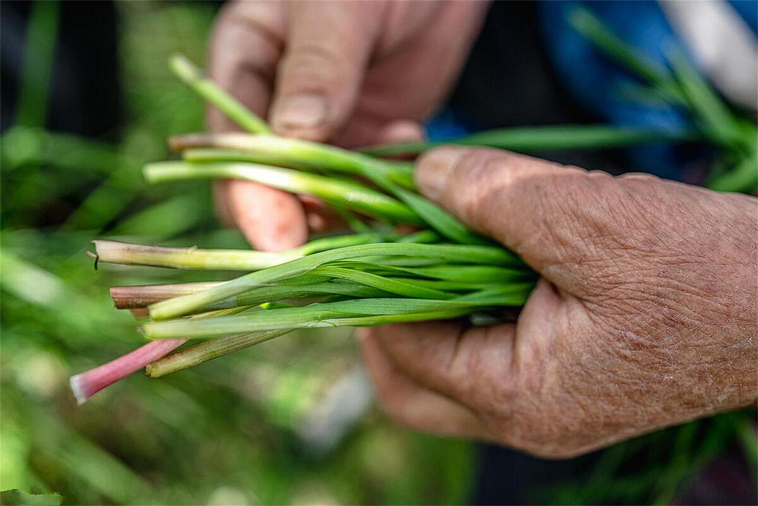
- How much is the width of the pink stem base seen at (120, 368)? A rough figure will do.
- 6 millimeters
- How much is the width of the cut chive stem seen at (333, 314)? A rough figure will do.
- 7 millimeters
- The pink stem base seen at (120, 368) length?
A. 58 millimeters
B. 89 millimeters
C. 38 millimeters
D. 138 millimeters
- C
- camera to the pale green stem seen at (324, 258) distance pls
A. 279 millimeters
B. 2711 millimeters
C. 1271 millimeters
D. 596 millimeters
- A
